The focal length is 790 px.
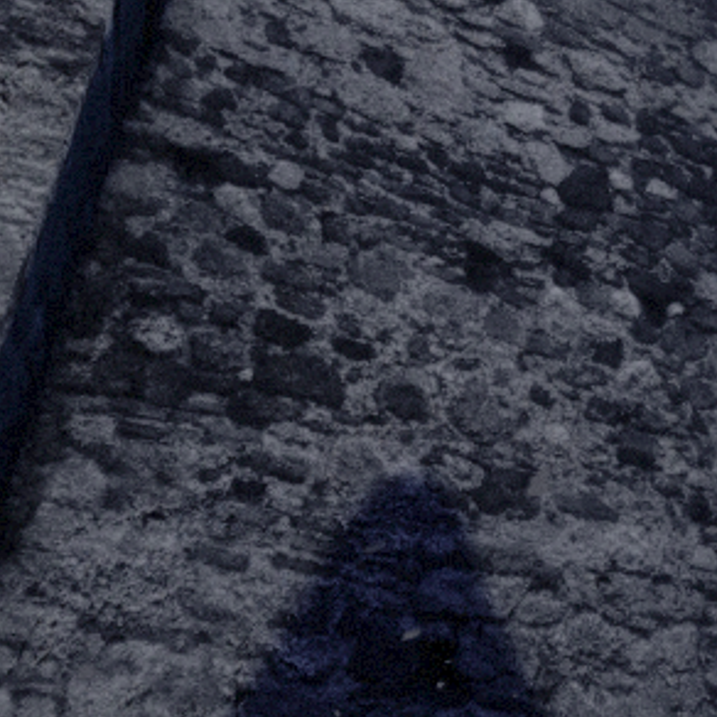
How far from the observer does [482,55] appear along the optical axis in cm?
361

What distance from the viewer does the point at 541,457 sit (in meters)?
3.23

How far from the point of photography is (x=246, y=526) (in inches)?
112

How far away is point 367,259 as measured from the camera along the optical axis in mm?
3204

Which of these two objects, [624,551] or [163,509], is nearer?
[163,509]

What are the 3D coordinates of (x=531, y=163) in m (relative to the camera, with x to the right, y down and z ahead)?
(0.81, -0.91, 3.56)

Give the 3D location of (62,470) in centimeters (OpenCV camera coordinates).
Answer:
(-97, 36, 271)

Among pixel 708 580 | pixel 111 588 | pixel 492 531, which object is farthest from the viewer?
pixel 708 580

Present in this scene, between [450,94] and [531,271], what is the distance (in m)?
0.89

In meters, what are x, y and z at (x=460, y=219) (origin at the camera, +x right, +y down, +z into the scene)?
(0.45, -0.61, 3.37)

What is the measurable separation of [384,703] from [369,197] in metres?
1.94

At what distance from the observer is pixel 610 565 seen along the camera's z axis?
322cm

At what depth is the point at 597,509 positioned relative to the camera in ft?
10.7

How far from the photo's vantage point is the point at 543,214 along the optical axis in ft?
11.5

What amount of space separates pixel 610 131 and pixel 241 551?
102 inches

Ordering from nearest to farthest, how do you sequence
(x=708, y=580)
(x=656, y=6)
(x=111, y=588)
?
(x=111, y=588)
(x=708, y=580)
(x=656, y=6)

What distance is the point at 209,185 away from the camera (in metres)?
3.08

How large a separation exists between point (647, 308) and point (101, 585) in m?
2.55

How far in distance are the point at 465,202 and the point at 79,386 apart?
173 centimetres

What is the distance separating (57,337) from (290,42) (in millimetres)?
1561

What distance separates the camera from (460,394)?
3192 millimetres

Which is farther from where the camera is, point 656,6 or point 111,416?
point 656,6

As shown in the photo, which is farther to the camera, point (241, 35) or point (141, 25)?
point (241, 35)
